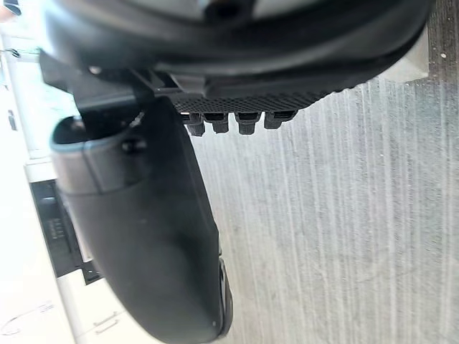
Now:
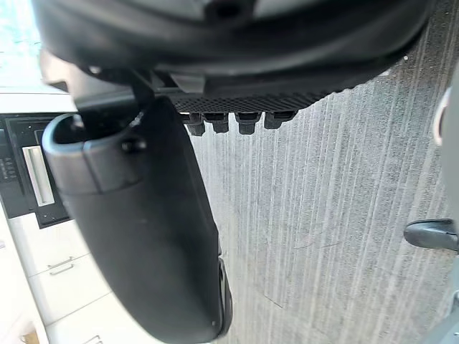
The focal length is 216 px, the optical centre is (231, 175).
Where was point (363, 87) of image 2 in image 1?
[401, 93]
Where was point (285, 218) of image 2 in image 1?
[339, 248]
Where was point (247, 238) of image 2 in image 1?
[298, 275]
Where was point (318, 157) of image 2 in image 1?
[366, 174]
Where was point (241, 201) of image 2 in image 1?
[284, 234]
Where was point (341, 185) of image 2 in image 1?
[402, 201]
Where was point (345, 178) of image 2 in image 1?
[404, 193]
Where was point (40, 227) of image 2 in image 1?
[86, 283]
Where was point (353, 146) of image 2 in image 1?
[405, 156]
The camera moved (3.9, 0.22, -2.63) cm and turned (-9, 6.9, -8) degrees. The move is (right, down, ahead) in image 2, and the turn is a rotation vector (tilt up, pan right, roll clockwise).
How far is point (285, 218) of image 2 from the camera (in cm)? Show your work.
Match in image 1: (339, 248)
Lens distortion: small
Corrected for the turn = (339, 248) rotated by (9, -6.9, 8) degrees = (297, 221)
Parallax in x = 297 - 285 = 12 px
Pixels from centre = 297 - 231 = 66 px
Depth = (focal length × move right - pixels from centre × move ahead) / parallax = (216 × 3.9 - 66 × (-2.63)) / 12 = (842.4 - (-173.58)) / 12 = 1015.98 / 12 = 84.7 cm
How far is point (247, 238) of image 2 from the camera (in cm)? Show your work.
Match in image 1: (298, 275)
Lens distortion: small
Corrected for the turn = (298, 275) rotated by (9, -6.9, 8) degrees = (256, 240)
Parallax in x = 256 - 247 = 9 px, too small to triangulate
Depth by eye ≈ 101.9 cm
